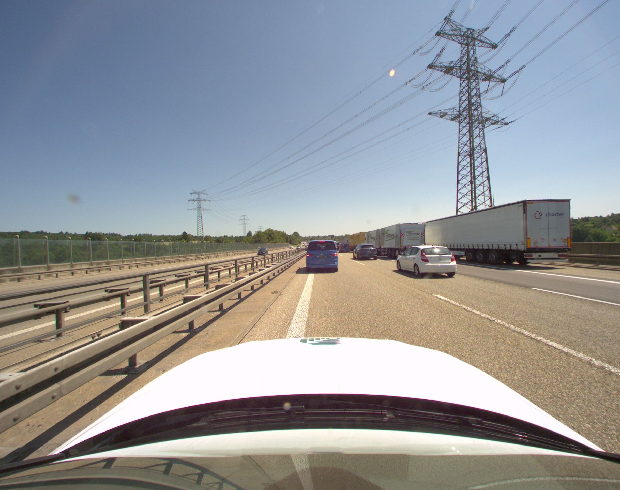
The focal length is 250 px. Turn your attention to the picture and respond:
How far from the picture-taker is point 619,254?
12.4 meters

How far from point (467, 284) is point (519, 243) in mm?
8877

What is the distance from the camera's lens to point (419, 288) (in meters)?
8.39

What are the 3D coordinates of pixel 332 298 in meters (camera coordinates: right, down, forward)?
(0.67, 1.56, 7.32)

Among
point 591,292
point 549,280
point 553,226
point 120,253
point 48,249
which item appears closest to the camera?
point 591,292

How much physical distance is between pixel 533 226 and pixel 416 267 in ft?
26.1

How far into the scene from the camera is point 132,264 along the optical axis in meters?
30.2

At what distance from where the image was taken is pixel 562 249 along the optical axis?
13357 mm

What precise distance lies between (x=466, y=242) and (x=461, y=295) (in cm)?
1522

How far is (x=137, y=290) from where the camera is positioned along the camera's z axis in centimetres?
599

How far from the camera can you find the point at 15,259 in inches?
794

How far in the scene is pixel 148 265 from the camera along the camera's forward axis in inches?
1366

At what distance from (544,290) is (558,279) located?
3.28 meters

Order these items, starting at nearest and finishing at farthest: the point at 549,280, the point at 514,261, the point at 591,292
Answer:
the point at 591,292, the point at 549,280, the point at 514,261

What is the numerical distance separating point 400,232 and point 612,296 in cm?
1799

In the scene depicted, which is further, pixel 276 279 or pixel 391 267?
pixel 391 267

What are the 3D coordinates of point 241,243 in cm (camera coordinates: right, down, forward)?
(-2095, -27, 7711)

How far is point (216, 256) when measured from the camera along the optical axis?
55.4m

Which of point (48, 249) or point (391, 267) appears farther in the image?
point (48, 249)

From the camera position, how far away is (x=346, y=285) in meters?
9.21

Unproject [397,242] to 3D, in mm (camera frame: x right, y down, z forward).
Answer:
(9103, -230, 25100)

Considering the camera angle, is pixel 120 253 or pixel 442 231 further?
pixel 120 253

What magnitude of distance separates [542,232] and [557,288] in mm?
7967
